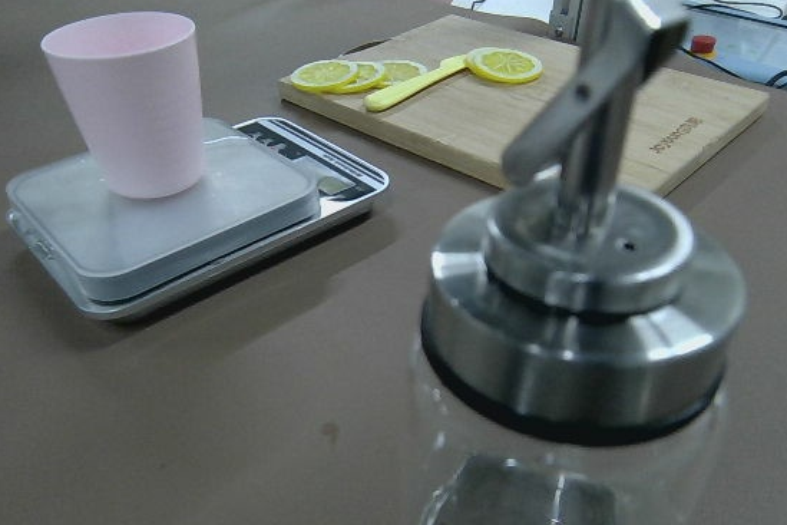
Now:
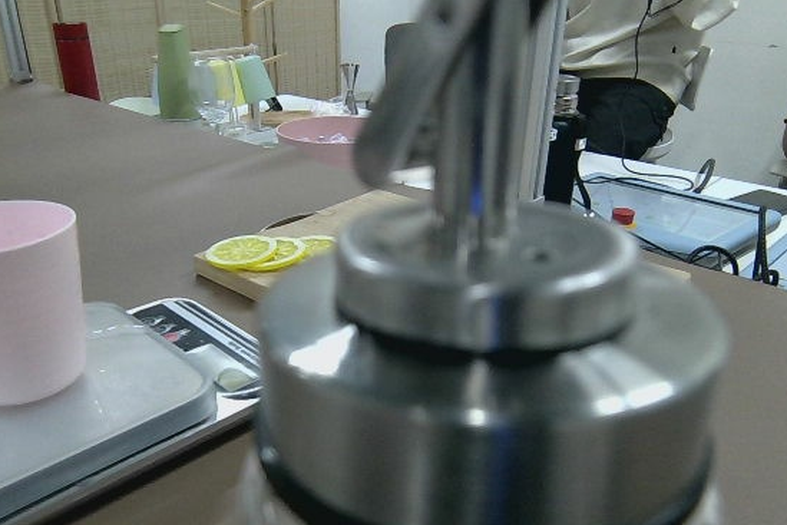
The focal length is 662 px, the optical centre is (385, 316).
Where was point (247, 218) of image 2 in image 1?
[323, 46]
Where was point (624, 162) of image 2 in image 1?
out of view
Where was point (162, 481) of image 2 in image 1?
[277, 267]
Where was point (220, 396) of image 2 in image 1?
[322, 199]
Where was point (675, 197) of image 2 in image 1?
[762, 25]
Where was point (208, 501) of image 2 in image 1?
[318, 282]
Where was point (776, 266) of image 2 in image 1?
out of view
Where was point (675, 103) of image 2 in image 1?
out of view
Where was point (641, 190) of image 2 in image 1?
[725, 17]
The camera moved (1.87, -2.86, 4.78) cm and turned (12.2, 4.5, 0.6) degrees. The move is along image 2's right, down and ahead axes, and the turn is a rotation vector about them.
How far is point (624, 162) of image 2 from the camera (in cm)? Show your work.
Match in image 1: out of view, so can't triangulate
Depth ≈ 125.7 cm
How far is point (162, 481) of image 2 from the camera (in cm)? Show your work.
Match in image 1: (277, 267)
Lens distortion: small
Corrected for the turn = (277, 267) rotated by (-12.2, -4.5, -0.6) degrees = (222, 411)
Disparity in y = 411 - 481 = -70 px
Pixels from centre = 411 - 316 = 95 px
Depth = (focal length * move down - pixels from centre * move ahead) / disparity = (662 * (-2.86) - 95 * 4.78) / (-70) = (-1893.32 - 454.1) / (-70) = -2347.42 / (-70) = 33.5 cm
